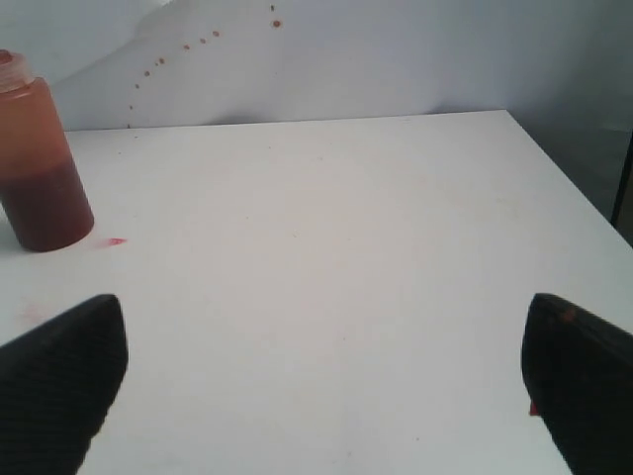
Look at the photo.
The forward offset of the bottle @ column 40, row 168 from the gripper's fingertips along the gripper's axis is 12.5 inches.
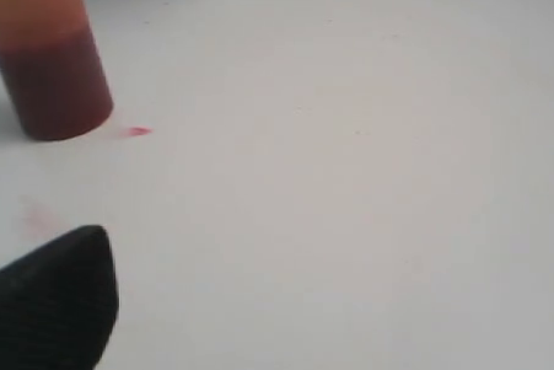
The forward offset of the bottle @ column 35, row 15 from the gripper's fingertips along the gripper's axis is 12.7 inches.
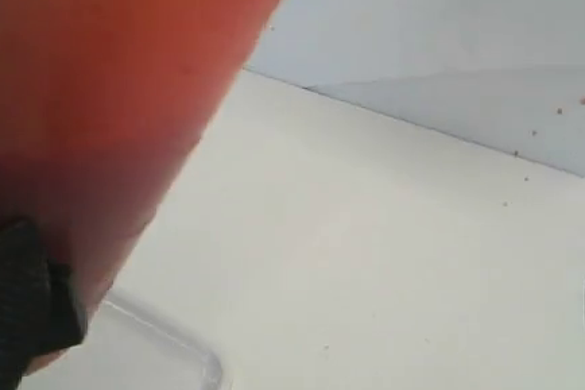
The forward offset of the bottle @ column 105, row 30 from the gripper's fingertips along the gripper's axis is 0.4 inches.
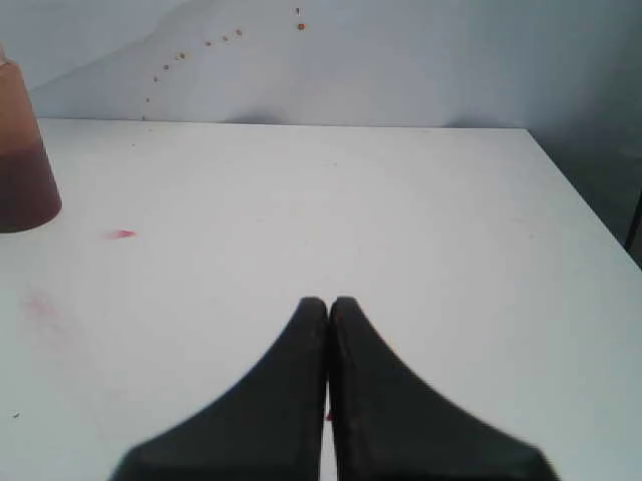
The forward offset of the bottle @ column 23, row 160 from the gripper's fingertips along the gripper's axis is 12.5 inches.
